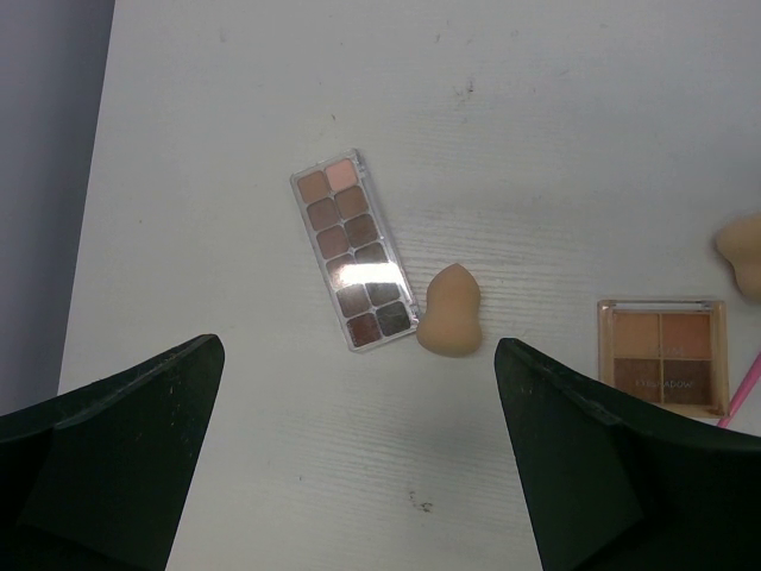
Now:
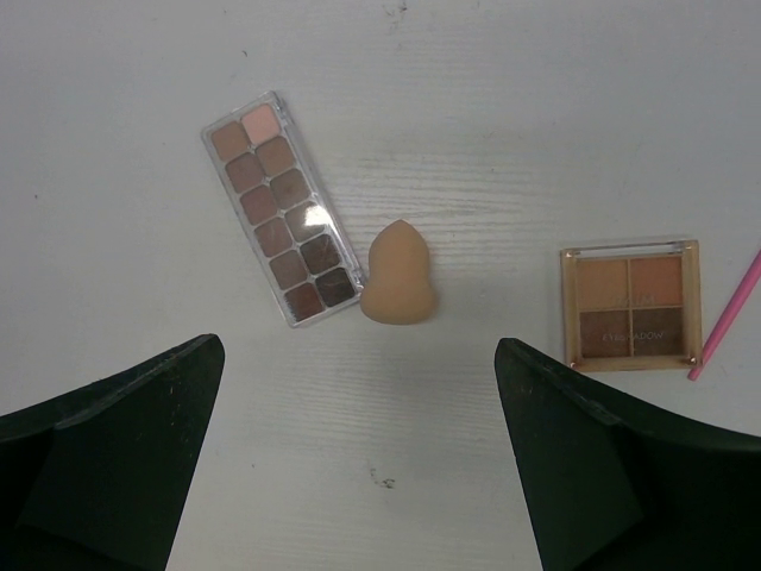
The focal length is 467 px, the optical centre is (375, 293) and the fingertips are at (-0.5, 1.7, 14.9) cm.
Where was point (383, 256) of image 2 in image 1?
[439, 293]
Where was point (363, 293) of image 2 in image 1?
[418, 325]
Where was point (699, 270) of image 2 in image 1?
[726, 328]
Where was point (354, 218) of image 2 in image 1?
[415, 260]
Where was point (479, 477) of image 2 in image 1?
[512, 508]
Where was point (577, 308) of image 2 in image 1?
[611, 354]
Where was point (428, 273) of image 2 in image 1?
[477, 312]
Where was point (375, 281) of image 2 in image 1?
[430, 314]
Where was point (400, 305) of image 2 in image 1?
[450, 338]
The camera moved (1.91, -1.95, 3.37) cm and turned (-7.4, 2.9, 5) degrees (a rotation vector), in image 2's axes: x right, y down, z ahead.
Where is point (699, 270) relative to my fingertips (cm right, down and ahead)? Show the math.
Same point in image 1: (726, 328)
Lens distortion: small
Without the rotation = (726, 328) rotated by (7.4, -2.9, -5) degrees = (690, 239)
Shift in y = 239 - 270 = -31 px
Pixels from centre = 239 - 293 = -54 px
Depth = (focal length * move down - pixels from centre * move ahead) / shift = (467 * (-1.95) - (-54) * 3.37) / (-31) = (-910.65 - (-181.98)) / (-31) = -728.67 / (-31) = 23.5 cm
Right of the camera: about 16.6 cm
Down from the camera: about -1.1 cm
From the fingertips = (right, down, depth) - fingertips = (16.6, -1.1, 23.5) - (-0.5, 1.7, 14.9) = (17.1, -2.8, 8.6) cm
Would the fingertips close on that exact spot? no
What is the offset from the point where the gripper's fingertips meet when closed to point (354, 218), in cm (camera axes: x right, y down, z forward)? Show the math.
Same point in image 1: (415, 260)
Lens distortion: small
Without the rotation = (415, 260) rotated by (7.4, -2.9, -5) degrees = (386, 196)
Shift in x = 386 - 354 = 32 px
Pixels from centre = 386 - 375 = 11 px
Depth = (focal length * move right - pixels from centre * move ahead) / shift = (467 * 1.91 - 11 * 3.37) / 32 = (891.97 - 37.07) / 32 = 854.9 / 32 = 26.7 cm
Right of the camera = (x - centre x) * depth / focal length = (354 - 375) * 26.7 / 467 = -1.2 cm
Down from the camera = (y - centre y) * depth / focal length = (218 - 293) * 26.7 / 467 = -4.3 cm
From the fingertips = (right, down, depth) - fingertips = (-1.2, -4.3, 26.7) - (-0.5, 1.7, 14.9) = (-0.7, -6.0, 11.8) cm
Would the fingertips close on that exact spot? no
